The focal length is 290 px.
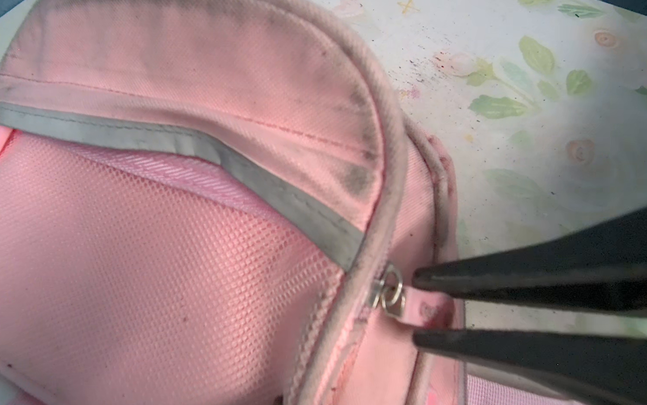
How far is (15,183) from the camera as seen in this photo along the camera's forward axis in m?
0.118

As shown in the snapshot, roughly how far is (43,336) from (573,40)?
49.6 cm

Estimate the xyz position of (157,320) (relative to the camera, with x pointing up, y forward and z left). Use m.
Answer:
(-0.037, 0.090, 0.057)

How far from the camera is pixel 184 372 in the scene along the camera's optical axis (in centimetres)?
8.5

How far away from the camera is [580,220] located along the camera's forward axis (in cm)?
25.8

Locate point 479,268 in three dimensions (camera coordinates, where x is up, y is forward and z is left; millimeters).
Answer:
(-18, 84, -43)

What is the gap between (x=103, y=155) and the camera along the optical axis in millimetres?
107

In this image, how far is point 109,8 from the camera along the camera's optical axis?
10.3 cm

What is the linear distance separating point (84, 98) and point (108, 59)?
18mm

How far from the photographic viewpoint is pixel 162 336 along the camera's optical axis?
88 mm

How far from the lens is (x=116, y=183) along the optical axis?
0.346ft

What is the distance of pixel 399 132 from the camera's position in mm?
77

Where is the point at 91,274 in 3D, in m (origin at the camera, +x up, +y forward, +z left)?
(-0.025, 0.100, 0.089)

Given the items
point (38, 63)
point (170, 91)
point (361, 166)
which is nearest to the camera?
point (361, 166)

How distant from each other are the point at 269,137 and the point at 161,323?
0.068 m

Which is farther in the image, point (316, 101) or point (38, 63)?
point (38, 63)

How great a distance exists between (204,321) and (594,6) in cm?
50.8

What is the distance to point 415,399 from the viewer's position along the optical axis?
0.318ft

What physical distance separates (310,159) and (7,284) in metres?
0.139

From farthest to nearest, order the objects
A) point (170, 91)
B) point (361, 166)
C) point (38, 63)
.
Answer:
point (38, 63) → point (170, 91) → point (361, 166)

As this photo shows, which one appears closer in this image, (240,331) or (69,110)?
(240,331)

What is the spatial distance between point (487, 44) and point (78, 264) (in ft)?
1.323
